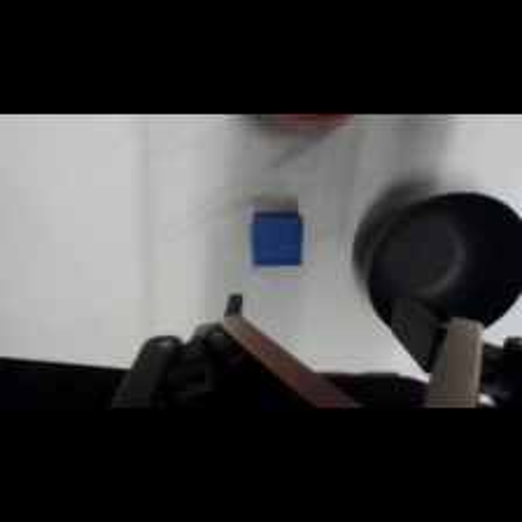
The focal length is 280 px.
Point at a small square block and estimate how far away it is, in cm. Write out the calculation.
Position in the image: (278, 238)
Edges: (277, 213), (277, 264)
Size in the image = 264 - 213 = 51 px
Actual size: about 5.9 cm
Depth = focal length * actual size / size in the image = 280 * 5.9 / 51 = 32.4 cm
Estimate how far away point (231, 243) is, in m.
0.371
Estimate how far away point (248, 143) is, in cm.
33.3
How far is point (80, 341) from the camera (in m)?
0.419
